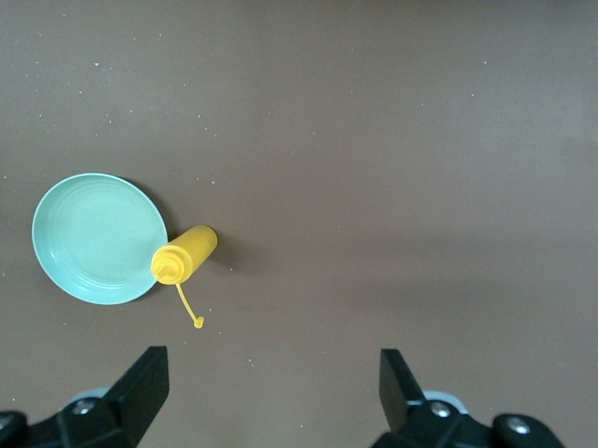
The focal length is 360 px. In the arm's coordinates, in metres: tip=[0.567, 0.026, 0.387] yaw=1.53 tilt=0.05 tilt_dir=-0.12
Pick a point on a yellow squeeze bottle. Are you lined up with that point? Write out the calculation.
Yellow squeeze bottle: pixel (177, 259)
Going straight down, the gripper lands at: (292, 223)
Offset right in the image ≈ -0.127 m
Offset up in the image ≈ -0.016 m
Image right, in the arm's axes = (cos(yaw), sin(yaw)) = (cos(1.53), sin(1.53)) = (0.041, 0.999)
Image up, in the arm's axes = (-sin(yaw), cos(yaw)) = (-0.999, 0.041)
Move = offset right · image right + offset up · image up = -0.127 · (0.041, 0.999) + (-0.016) · (-0.999, 0.041) = (0.011, -0.128) m
New position = tip + move = (0.567, 0.026) + (0.011, -0.128) = (0.578, -0.102) m
Length of the move = √(0.011² + (-0.128)²) = 0.128 m
Lined up (within 0.02 m)? 0.128 ≥ 0.02, so no
